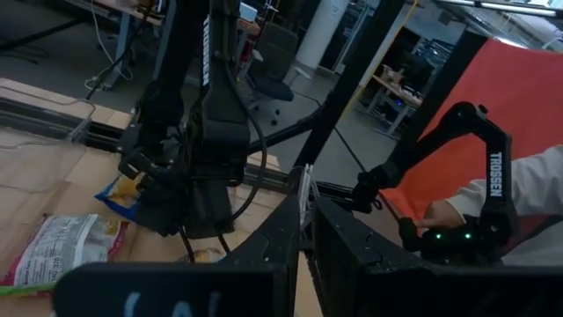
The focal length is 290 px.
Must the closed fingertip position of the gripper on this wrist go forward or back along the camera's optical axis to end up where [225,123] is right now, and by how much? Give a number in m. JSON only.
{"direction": "forward", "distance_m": 0.237}

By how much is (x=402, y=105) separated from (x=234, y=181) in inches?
209.20

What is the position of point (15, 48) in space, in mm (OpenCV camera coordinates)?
(-2300, -963, 2427)

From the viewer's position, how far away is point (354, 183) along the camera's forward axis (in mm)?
3083

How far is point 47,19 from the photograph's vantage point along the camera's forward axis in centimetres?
315.6

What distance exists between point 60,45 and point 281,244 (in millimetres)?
3734

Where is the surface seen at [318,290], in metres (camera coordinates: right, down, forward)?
(0.069, 0.248, 0.547)

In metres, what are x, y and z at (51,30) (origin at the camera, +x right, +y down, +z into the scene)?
(-2.390, -1.347, 2.907)

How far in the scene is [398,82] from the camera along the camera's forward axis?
205.96 inches

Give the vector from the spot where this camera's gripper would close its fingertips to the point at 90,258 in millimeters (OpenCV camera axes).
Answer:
(-262, 108, 258)

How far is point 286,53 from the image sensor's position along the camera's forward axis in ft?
11.212

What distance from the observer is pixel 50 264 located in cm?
34.4

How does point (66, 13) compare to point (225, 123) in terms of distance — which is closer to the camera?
point (225, 123)

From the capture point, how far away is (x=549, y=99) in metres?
2.011

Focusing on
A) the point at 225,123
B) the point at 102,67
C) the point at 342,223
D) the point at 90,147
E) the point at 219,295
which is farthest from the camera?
the point at 102,67

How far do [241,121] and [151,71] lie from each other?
11.026 ft

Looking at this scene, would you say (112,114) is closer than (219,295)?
No

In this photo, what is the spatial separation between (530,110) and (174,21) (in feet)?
8.521

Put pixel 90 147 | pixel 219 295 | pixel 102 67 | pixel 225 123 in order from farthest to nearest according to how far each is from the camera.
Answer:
pixel 102 67 > pixel 90 147 > pixel 225 123 > pixel 219 295

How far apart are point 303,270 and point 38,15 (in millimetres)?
4196

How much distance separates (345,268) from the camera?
69mm

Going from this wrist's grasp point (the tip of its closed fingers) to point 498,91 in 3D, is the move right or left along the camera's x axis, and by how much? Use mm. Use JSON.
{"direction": "right", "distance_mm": 1759}

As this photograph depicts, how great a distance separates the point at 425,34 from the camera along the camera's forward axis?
5017mm

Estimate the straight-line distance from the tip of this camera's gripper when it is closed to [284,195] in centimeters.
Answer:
66.0

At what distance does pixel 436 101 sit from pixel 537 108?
0.769 m

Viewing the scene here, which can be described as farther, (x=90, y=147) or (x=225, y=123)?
(x=90, y=147)

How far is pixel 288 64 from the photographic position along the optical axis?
346.9 centimetres
